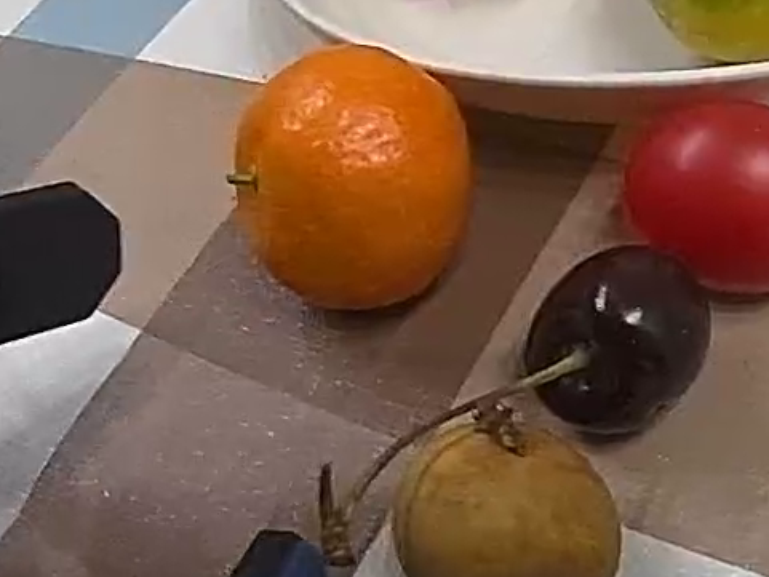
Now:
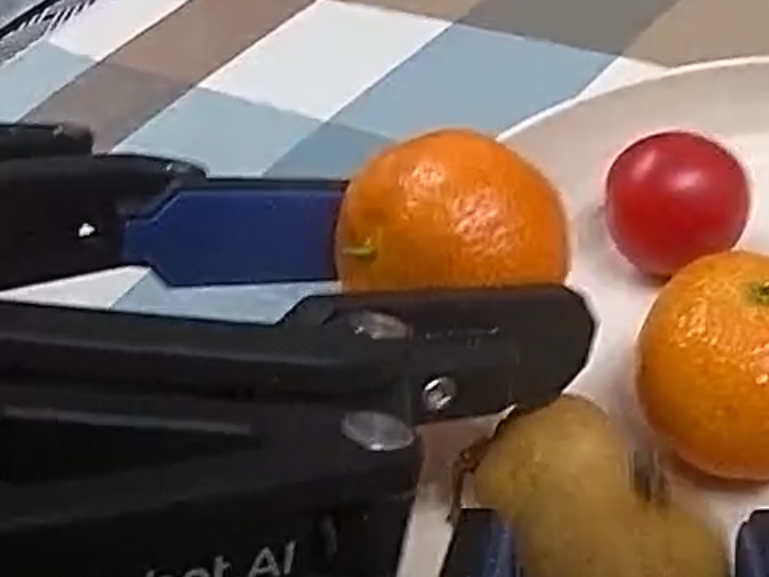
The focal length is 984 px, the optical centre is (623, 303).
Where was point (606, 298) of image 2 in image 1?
out of view
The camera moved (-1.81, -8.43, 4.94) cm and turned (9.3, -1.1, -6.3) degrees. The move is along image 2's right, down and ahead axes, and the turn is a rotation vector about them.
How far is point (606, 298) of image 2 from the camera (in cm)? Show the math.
In image 1: out of view, so can't triangulate
Depth by eye ≈ 21.7 cm
